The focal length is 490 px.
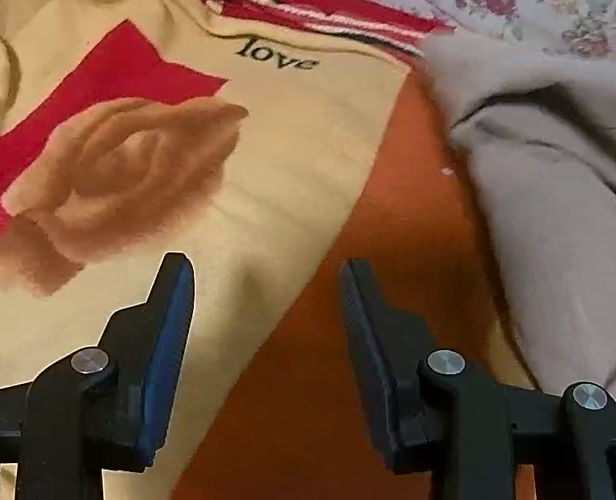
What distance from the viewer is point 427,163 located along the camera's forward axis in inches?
9.36

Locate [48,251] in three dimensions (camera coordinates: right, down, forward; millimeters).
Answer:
(-102, 4, 177)

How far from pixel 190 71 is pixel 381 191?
0.438 feet

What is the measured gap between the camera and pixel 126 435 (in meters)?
0.071

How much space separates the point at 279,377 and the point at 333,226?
0.066 m

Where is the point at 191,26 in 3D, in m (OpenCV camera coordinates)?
(-0.074, -0.141, 0.286)

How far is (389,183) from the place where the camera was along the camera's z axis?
8.77 inches

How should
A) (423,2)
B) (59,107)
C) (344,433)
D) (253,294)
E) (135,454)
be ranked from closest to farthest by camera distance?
1. (135,454)
2. (344,433)
3. (253,294)
4. (59,107)
5. (423,2)

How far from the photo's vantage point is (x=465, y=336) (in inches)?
7.29

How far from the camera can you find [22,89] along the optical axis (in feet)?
0.780

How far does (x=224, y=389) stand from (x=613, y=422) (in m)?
0.121

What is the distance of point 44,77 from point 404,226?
21.4 centimetres

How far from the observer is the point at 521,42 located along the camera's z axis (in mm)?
294

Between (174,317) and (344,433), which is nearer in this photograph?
(174,317)

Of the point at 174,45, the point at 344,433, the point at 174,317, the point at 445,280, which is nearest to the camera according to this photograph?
the point at 174,317

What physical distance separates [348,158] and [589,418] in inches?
6.84

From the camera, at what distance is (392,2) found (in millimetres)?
317

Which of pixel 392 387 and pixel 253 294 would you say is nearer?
pixel 392 387

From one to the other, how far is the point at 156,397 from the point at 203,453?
77 mm

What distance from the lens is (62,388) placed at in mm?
72

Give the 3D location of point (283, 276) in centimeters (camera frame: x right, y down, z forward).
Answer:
(-0.9, 1.0, 18.3)

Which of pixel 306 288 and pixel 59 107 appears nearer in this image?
pixel 306 288

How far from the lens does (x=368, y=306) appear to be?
0.101 metres
